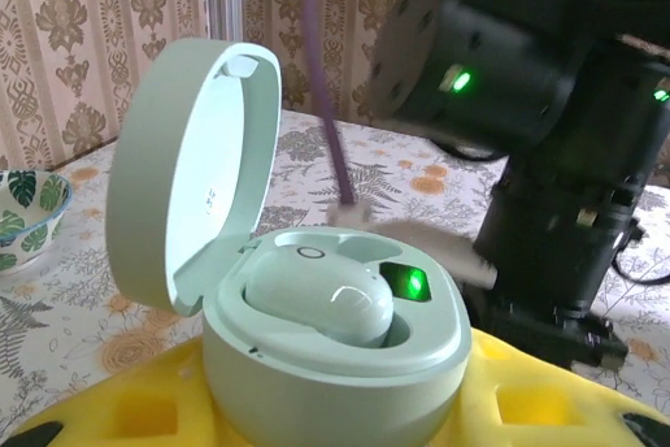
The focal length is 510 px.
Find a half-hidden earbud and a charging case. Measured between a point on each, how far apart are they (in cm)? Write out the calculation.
Half-hidden earbud: at (303, 285), depth ≈ 7.8 cm
Charging case: at (329, 406), depth ≈ 6.5 cm
Offset in the image plane ≈ 1.3 cm
Depth offset = 7.8 - 6.5 = 1.3 cm
Total distance = sqrt(offset in the image plane^2 + depth offset^2) = sqrt(1.3^2 + 1.3^2) = 1.8 cm
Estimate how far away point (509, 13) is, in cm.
17.6
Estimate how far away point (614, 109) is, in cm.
19.5
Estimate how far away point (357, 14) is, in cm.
74.3
